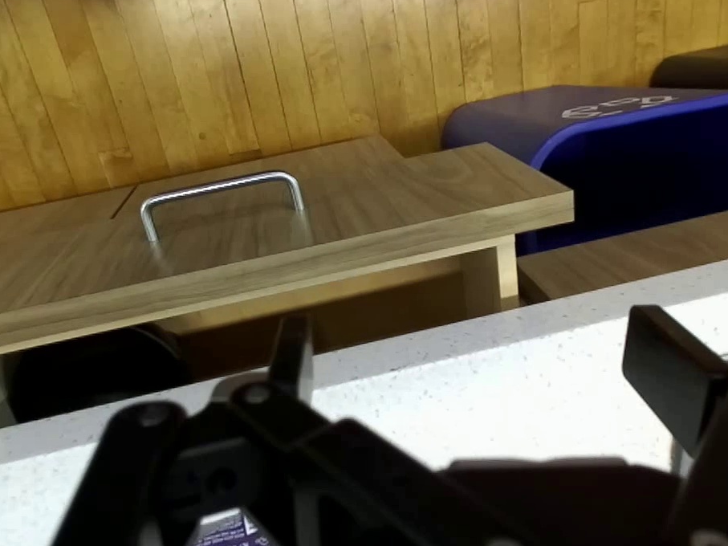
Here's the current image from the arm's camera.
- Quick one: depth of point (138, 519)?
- 8 centimetres
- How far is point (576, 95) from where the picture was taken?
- 96 centimetres
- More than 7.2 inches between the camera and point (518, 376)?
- Yes
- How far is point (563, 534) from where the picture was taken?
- 8 centimetres
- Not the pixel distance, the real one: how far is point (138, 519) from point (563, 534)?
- 6 centimetres
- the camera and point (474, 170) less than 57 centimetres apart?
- Yes
